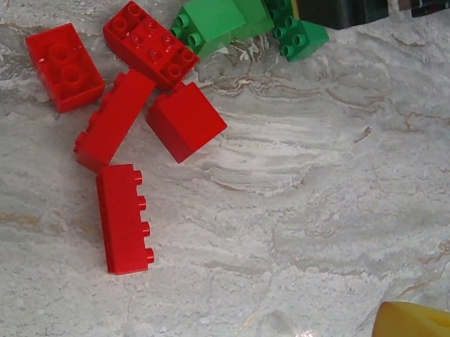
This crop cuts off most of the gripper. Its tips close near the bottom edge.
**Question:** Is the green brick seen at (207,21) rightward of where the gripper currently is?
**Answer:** Yes

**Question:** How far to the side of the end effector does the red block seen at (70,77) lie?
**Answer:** 6.5 centimeters to the left

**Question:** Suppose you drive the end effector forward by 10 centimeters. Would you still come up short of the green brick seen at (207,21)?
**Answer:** Yes

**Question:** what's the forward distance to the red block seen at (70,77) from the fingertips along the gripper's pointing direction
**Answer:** 18.2 centimeters

